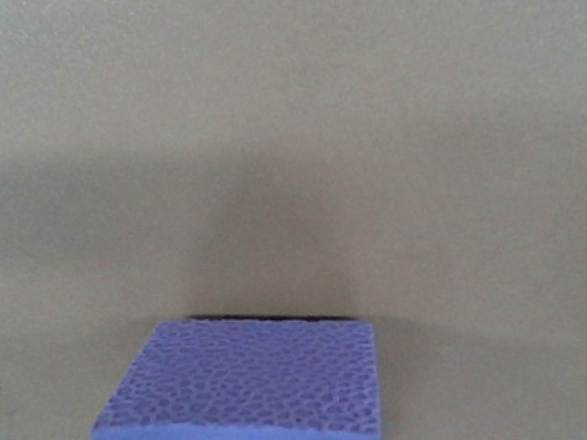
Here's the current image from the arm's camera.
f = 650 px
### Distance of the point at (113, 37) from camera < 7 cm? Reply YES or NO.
NO

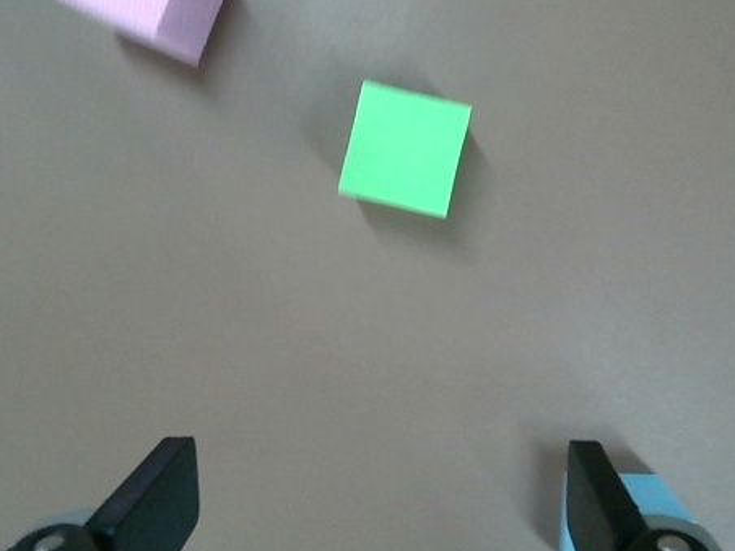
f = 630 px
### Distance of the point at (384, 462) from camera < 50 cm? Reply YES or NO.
YES

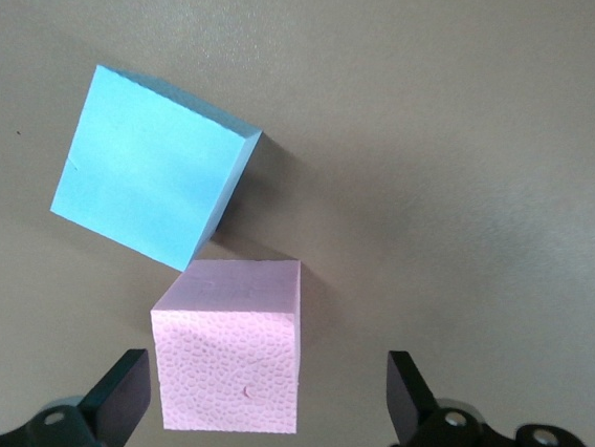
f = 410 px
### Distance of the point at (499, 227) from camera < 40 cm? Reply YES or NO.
YES

